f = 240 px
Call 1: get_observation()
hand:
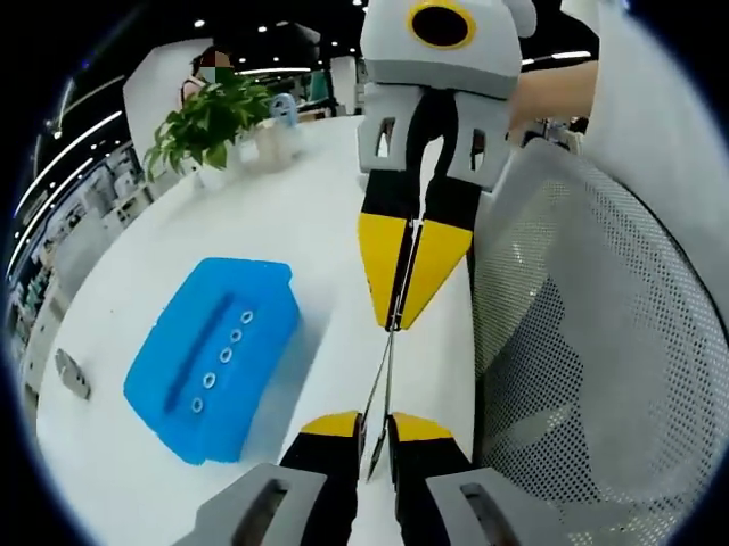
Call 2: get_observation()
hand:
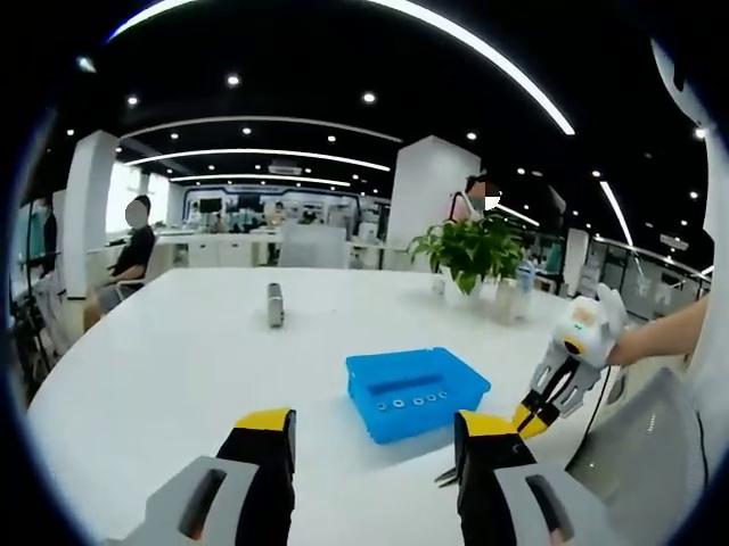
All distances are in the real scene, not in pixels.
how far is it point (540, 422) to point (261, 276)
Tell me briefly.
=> Around 37.6 inches, point to point.
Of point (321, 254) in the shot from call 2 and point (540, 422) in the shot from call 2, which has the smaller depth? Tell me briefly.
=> Should be point (540, 422) in the shot from call 2.
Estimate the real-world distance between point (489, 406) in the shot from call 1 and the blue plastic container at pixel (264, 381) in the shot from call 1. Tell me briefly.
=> Around 7.4 inches.
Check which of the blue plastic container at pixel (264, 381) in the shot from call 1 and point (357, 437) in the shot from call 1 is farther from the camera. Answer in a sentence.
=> It's the blue plastic container at pixel (264, 381) in the shot from call 1.
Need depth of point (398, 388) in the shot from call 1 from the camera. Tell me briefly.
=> 6.7 inches.
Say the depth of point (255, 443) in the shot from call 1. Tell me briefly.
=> It's 5.5 inches away.
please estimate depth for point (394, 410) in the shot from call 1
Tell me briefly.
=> Somewhere near 6.3 inches.
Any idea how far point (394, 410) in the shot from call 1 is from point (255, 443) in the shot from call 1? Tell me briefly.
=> I'd say 4.4 inches.
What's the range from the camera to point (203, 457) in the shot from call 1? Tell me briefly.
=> 3.7 inches.
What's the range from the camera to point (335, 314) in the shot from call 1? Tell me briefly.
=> That's 8.6 inches.
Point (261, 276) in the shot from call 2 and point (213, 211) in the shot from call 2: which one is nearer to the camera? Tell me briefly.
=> Point (261, 276) in the shot from call 2 is closest.
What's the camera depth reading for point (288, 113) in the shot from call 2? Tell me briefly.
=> About 101.0 inches.
